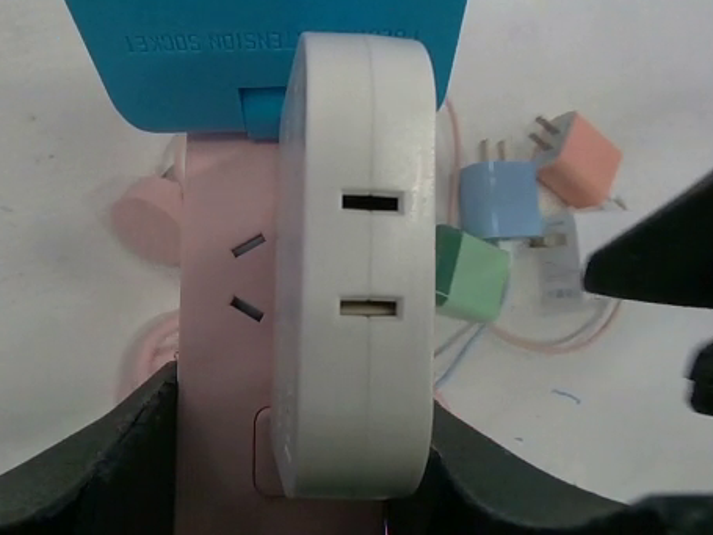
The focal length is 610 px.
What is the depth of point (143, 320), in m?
0.270
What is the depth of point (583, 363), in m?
0.380
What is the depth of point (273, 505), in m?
0.116
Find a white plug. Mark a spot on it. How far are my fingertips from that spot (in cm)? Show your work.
Where the fingertips would meet: pixel (286, 368), depth ≈ 14.8 cm
White plug: pixel (358, 140), depth ≈ 7.0 cm
Ahead = object depth - fingertip depth = 7.0 - 14.8 = -7.8 cm
Right of the fingertips ≈ 1.3 cm
Down from the fingertips ≈ -3.9 cm
Total distance = √(ahead² + right² + down²) = √((-7.8)² + 1.3² + (-3.9)²) = 8.8 cm
